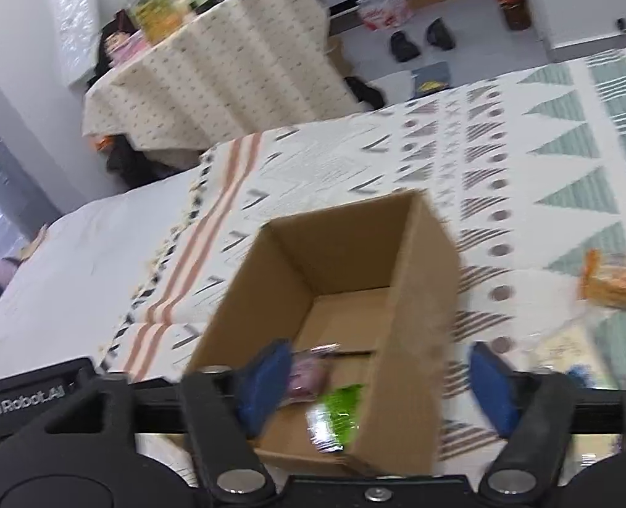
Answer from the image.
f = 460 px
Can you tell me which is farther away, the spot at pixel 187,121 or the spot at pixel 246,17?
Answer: the spot at pixel 187,121
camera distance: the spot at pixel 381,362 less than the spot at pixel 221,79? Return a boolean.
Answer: true
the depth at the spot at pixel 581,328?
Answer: 25.8 cm
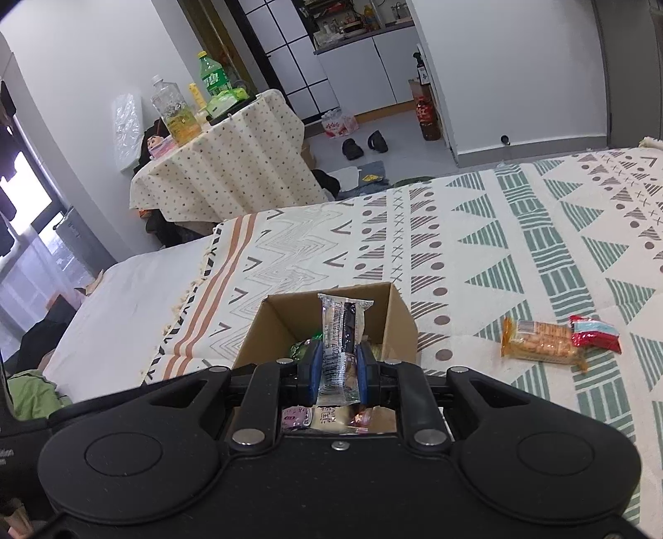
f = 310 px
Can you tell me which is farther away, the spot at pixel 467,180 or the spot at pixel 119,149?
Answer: the spot at pixel 119,149
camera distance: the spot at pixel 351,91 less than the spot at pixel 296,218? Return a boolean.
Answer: false
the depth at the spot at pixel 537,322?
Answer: 26.6 cm
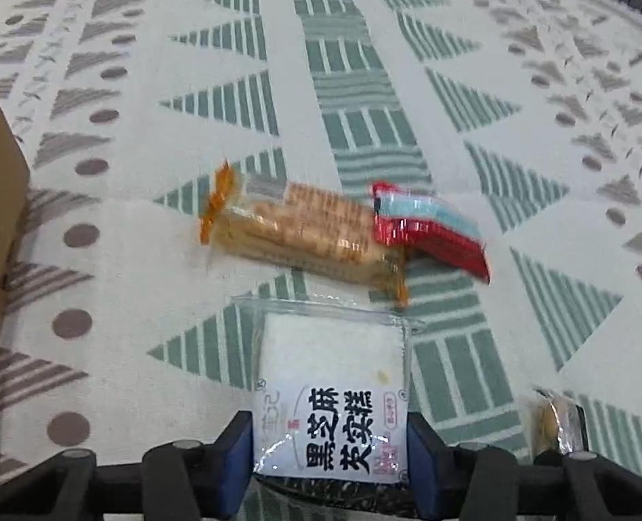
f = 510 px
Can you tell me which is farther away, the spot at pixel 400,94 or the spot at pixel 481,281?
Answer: the spot at pixel 400,94
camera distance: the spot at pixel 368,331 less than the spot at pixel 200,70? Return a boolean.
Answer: true
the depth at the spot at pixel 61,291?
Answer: 20.7 cm
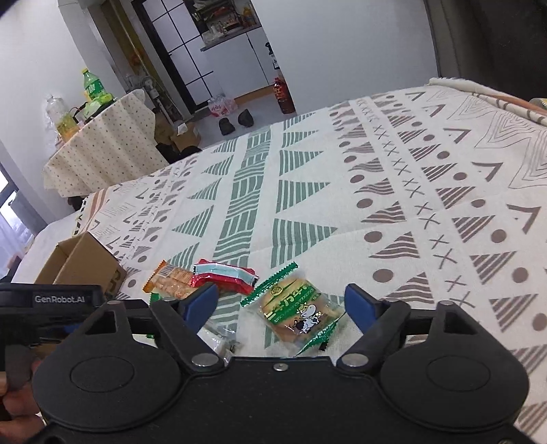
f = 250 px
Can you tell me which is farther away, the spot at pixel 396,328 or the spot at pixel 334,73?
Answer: the spot at pixel 334,73
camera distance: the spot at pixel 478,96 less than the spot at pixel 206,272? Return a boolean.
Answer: false
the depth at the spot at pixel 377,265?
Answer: 21.6 cm
